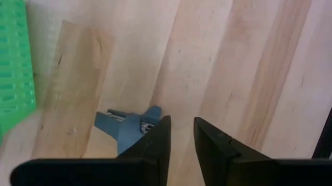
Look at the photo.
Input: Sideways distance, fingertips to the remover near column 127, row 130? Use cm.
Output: In the left-right direction, the remover near column 127, row 130 is displaced from the claw by 4 cm left.
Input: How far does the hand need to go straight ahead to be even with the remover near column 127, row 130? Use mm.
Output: For the fingertips to be even with the remover near column 127, row 130, the arm must advance 6 mm.
